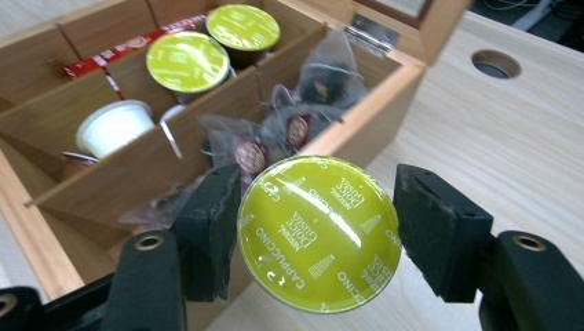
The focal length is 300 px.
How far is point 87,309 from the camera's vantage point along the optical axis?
0.199ft

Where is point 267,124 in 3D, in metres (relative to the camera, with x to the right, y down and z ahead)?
(-0.015, -0.026, 0.193)

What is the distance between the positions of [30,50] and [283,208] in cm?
24.4

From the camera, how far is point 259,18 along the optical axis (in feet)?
0.75

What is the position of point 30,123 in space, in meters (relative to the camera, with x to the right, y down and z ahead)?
(-0.155, -0.025, 0.177)

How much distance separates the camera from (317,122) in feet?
0.56

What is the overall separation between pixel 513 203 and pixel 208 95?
0.755 feet

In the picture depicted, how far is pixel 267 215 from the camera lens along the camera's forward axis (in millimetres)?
85

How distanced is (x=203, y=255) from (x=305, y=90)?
5.89 inches

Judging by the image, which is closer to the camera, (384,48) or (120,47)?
(384,48)

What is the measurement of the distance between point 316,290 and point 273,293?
0.037 feet

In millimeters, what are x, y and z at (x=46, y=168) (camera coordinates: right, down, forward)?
(-164, 3, 198)

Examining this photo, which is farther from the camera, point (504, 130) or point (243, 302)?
point (504, 130)

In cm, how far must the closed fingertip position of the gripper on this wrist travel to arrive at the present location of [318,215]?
3.0

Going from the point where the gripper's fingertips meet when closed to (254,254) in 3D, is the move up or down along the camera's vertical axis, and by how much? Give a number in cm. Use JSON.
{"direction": "down", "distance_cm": 1.8}

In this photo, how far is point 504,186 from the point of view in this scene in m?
0.23

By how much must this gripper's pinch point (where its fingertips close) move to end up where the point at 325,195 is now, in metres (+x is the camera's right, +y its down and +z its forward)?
(0.001, 0.002, -0.026)

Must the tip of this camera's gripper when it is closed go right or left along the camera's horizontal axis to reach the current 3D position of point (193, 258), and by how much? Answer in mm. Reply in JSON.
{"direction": "left", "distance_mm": 31}

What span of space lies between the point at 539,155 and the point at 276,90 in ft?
0.74

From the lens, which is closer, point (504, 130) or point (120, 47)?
point (120, 47)

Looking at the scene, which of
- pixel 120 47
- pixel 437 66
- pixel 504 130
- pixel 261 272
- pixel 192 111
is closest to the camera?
pixel 261 272

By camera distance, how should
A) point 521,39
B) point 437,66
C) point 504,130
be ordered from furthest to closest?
point 521,39 > point 437,66 > point 504,130

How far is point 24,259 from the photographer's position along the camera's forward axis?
19.4cm

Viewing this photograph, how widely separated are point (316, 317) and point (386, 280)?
0.371 ft

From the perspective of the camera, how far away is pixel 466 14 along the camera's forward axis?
375mm

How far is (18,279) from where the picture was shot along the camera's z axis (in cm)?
18.8

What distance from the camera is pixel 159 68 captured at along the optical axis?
0.20 metres
